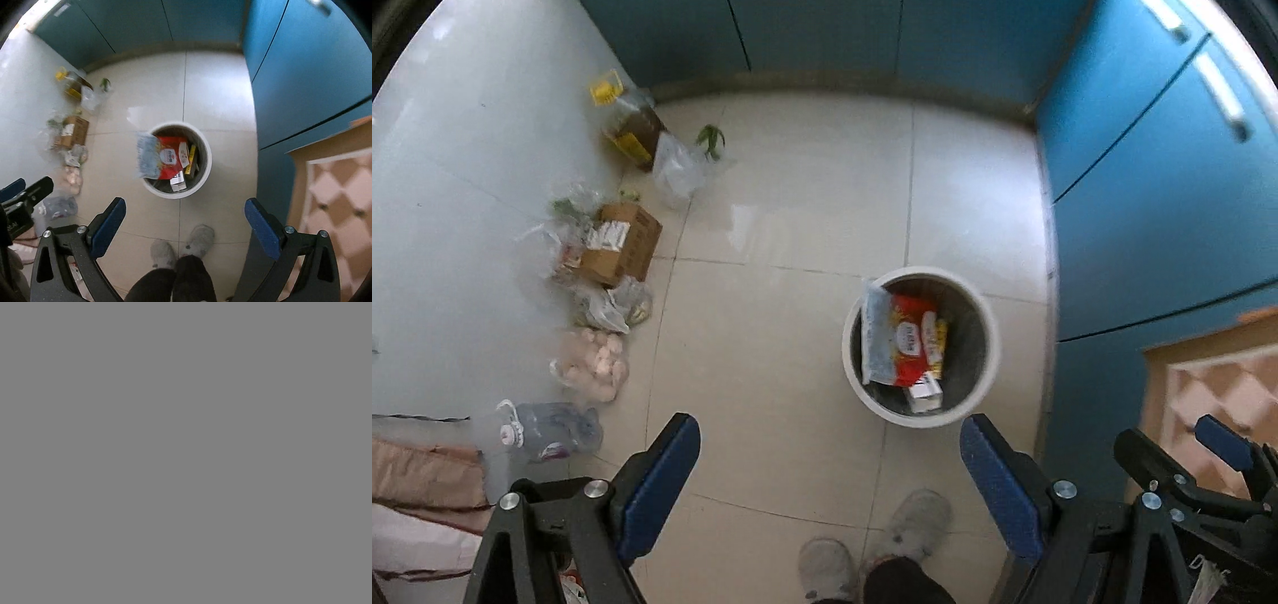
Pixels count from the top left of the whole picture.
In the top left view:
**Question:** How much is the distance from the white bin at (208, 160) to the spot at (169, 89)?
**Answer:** It comes to 50.3 cm.

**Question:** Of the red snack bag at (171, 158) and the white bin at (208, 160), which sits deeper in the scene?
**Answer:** It's the red snack bag.

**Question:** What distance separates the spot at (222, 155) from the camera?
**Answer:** Roughly 64.8 cm from the viewpoint.

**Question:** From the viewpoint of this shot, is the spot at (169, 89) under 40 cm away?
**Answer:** no

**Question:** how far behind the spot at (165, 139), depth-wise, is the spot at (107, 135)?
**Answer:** By about 26.2 cm.

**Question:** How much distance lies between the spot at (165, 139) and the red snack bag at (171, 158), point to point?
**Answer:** My estimate is 6.9 cm.

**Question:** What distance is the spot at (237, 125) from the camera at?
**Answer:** Close to 64.8 cm.

